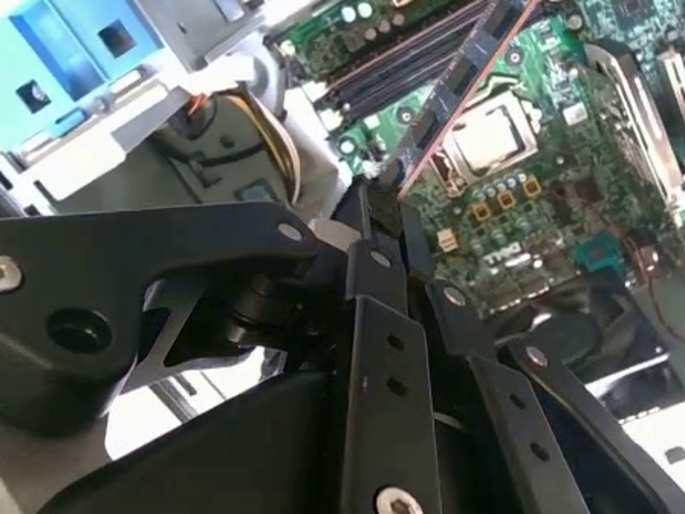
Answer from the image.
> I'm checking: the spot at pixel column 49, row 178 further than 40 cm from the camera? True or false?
false
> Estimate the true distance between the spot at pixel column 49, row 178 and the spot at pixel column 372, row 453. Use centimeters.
24 cm
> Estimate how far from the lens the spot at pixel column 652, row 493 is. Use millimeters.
87 mm
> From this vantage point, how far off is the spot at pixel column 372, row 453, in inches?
3 in
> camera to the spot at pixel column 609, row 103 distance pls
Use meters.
0.33 m
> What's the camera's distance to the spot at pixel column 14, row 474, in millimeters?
62 mm
